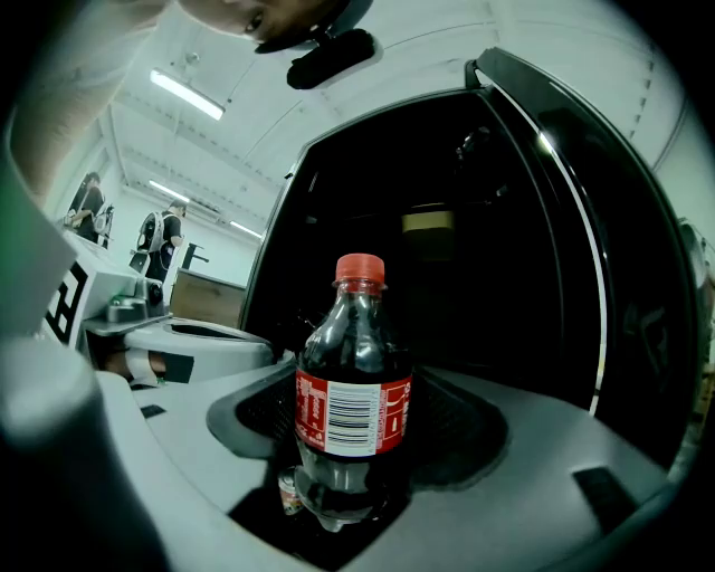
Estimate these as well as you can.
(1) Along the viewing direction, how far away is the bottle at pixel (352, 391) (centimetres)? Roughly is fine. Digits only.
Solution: 6
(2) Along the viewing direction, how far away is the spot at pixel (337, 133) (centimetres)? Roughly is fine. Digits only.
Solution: 24
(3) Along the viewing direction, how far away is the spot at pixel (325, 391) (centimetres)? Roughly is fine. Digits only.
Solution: 6
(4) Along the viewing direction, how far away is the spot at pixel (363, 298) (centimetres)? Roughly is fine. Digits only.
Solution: 9
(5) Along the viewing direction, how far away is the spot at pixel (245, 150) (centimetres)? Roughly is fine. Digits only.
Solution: 221
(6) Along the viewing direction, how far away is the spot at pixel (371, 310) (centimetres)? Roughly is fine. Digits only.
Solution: 8
